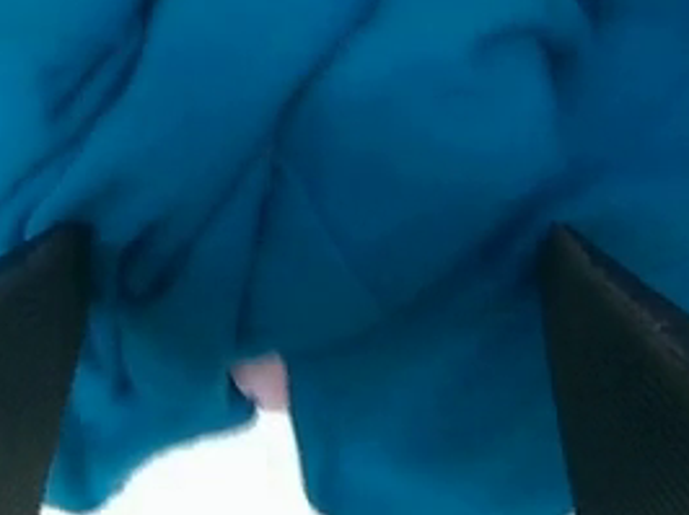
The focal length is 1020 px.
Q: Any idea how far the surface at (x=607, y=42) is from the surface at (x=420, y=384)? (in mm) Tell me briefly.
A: The surface at (x=607, y=42) and the surface at (x=420, y=384) sit about 60 mm from each other.
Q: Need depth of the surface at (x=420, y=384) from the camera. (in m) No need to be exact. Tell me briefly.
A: In this image, the depth of the surface at (x=420, y=384) is roughly 0.15 m.
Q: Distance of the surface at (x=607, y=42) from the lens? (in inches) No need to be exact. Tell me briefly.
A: In camera coordinates, the surface at (x=607, y=42) has a depth of 6 in.
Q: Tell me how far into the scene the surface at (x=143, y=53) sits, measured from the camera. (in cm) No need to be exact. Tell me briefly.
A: The z-distance from the camera to the surface at (x=143, y=53) is 15 cm.
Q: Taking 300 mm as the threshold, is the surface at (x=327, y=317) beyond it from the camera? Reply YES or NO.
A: NO
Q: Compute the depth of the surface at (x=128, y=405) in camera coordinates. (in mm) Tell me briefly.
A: The surface at (x=128, y=405) appears at a camera distance of 165 mm.
